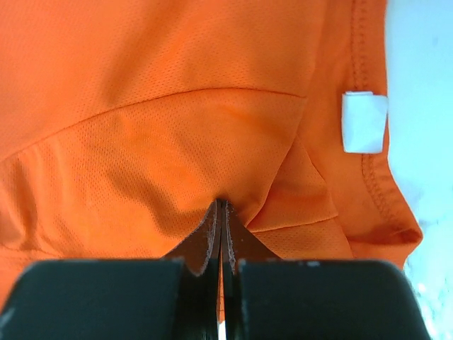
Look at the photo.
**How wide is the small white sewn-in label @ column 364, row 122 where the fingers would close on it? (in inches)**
Roughly 0.8 in.

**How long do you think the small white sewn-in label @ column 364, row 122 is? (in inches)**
Roughly 1.1 in.

